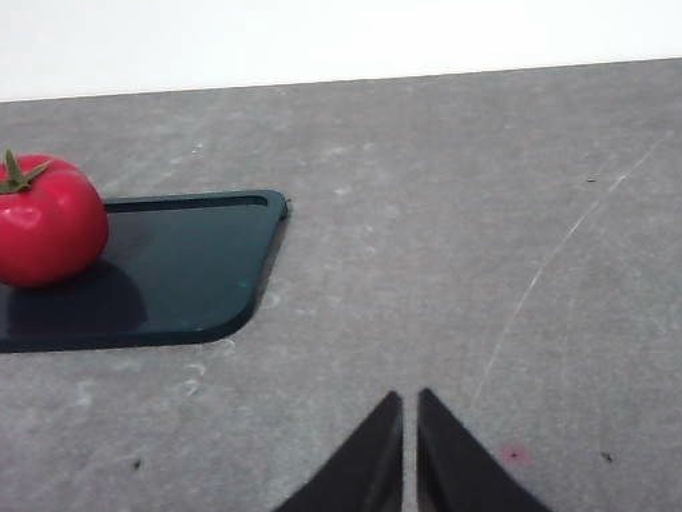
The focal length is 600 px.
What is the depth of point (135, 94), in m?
0.696
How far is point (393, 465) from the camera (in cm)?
10.0
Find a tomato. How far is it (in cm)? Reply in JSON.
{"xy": [35, 221], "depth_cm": 33.3}
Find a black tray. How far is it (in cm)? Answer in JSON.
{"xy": [170, 282], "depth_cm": 36.2}
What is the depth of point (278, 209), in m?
0.426
